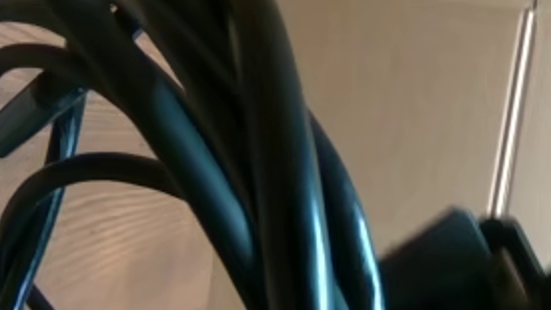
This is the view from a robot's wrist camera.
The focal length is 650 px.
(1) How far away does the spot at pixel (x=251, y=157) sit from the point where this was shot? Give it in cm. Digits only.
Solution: 7.6
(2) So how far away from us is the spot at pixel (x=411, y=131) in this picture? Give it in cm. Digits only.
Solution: 101.2
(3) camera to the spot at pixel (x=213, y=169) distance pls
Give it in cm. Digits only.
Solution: 8.3
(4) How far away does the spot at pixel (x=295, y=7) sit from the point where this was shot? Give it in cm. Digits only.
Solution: 105.1
